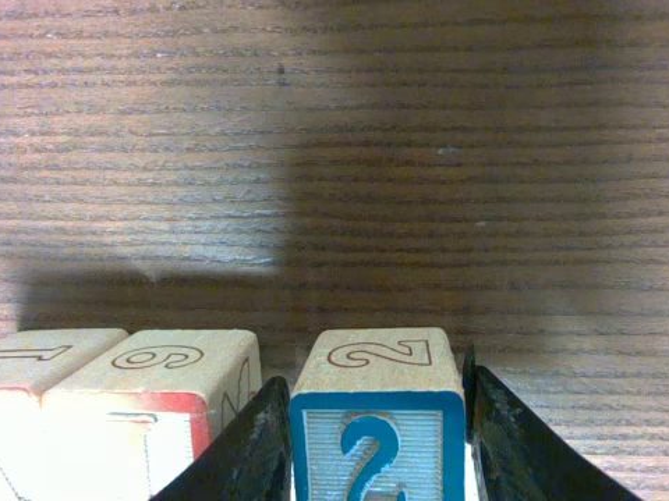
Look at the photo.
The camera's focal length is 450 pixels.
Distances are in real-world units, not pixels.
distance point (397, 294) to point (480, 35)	5.7cm
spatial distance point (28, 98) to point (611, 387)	14.7cm
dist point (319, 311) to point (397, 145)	4.1cm
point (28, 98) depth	10.5cm
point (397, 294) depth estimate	10.2cm
